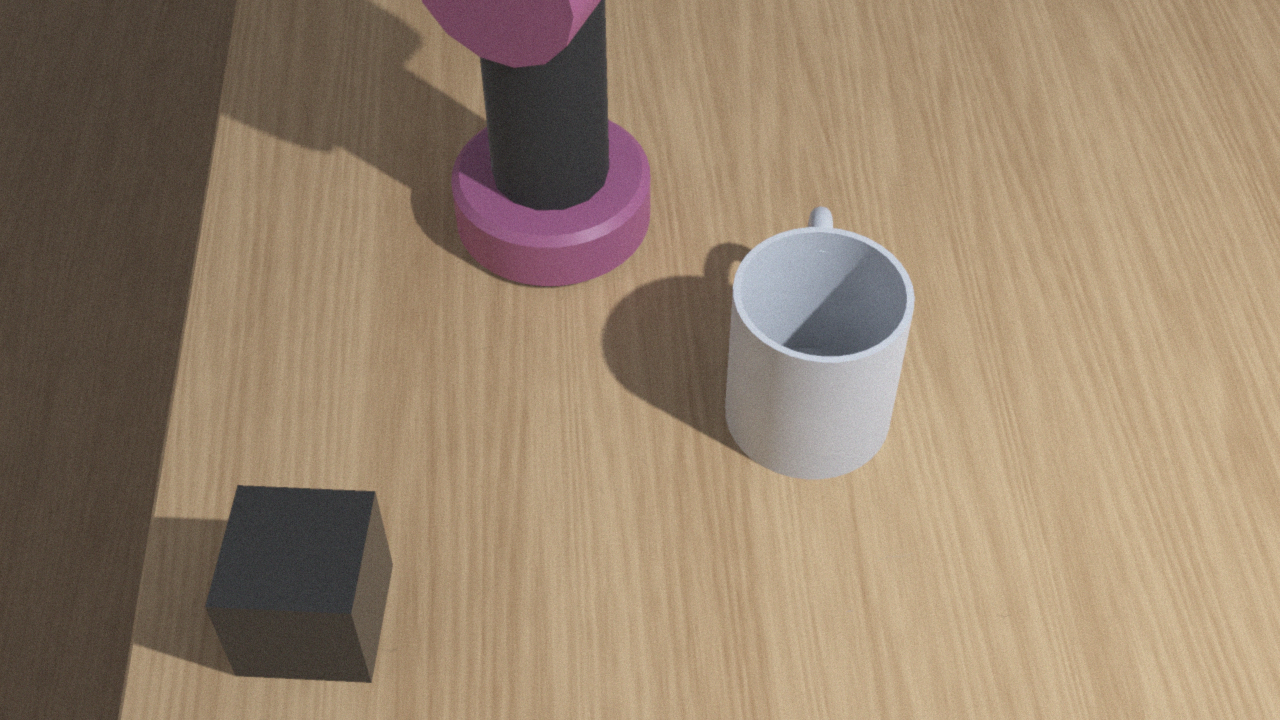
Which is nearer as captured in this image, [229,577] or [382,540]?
[229,577]

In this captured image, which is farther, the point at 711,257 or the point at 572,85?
the point at 711,257

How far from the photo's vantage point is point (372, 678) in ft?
2.028

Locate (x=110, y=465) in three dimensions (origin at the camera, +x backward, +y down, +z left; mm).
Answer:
(-1606, 110, 552)

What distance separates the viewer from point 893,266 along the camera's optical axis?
64.9 centimetres

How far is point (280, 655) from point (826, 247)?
0.283 metres

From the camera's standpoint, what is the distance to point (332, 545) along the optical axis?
1.946ft

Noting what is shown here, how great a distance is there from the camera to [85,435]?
1.630m

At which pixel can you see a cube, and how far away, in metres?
(301, 583), 0.582 metres

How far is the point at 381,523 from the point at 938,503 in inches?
9.42

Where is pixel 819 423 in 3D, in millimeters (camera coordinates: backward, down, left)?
(-647, 27, -75)

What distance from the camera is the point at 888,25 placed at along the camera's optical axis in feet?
2.872

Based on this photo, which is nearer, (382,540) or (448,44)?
(382,540)

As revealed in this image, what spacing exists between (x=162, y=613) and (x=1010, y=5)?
1.874ft

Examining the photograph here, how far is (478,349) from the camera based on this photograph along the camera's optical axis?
726mm

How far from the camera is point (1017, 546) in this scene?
25.85 inches

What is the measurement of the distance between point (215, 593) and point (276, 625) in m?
0.026

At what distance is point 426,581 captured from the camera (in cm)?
64.7
